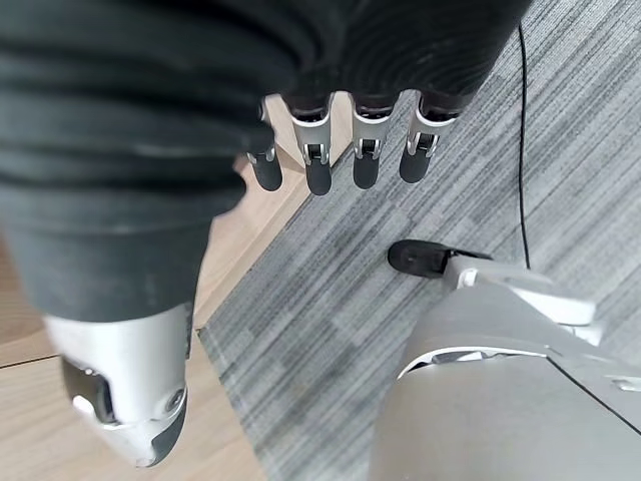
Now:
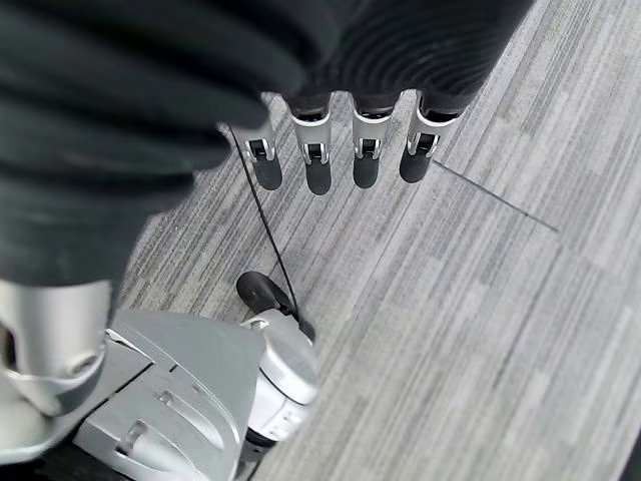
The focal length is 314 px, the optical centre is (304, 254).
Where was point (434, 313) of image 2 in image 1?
out of view
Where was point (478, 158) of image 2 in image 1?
out of view
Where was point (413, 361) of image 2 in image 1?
out of view
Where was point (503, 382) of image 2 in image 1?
out of view
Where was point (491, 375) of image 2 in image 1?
out of view
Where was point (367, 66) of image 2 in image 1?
on the gripper
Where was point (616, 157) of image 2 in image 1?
out of view
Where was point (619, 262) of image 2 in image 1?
out of view
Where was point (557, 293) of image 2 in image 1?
out of view
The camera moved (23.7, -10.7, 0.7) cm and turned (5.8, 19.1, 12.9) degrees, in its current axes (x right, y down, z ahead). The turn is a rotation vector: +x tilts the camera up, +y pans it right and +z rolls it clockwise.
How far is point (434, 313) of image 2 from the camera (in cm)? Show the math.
Match in image 1: out of view, so can't triangulate
Depth ≈ 64.3 cm
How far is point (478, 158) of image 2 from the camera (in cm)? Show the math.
Match in image 1: out of view, so can't triangulate
Depth ≈ 67.3 cm
